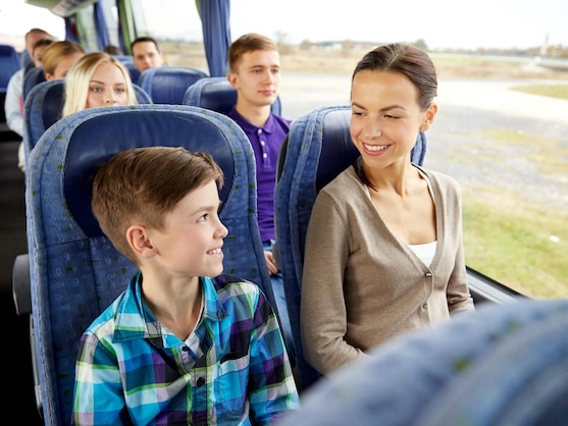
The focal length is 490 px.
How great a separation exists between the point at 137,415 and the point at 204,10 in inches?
170

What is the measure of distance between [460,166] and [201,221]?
1436 millimetres

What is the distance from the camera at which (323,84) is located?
9.68ft

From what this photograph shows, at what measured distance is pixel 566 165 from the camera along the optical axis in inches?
69.5

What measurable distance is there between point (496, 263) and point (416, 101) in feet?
3.34

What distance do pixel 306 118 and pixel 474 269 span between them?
46.7 inches

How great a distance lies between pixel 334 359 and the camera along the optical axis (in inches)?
55.5

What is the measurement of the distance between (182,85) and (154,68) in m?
0.27

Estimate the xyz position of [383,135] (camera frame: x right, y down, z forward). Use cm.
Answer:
(29, -22, 140)

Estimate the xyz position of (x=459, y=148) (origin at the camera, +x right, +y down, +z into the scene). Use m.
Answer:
(0.79, -0.29, 2.20)

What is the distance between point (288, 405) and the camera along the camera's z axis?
1259mm

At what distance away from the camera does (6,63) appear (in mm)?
10578

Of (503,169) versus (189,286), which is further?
(503,169)

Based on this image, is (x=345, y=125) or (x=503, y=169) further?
(x=503, y=169)

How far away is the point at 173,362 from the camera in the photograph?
1.12m

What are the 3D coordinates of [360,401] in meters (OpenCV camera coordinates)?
(0.04, 0.09, 0.23)

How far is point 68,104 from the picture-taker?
8.30 feet

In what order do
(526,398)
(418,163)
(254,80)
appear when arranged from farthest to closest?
(254,80) → (418,163) → (526,398)

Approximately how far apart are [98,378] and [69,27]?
52.0 ft

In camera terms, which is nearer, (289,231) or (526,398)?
(526,398)

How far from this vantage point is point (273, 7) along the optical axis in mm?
3404

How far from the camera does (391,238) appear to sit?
4.61 feet

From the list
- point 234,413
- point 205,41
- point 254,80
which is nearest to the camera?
point 234,413
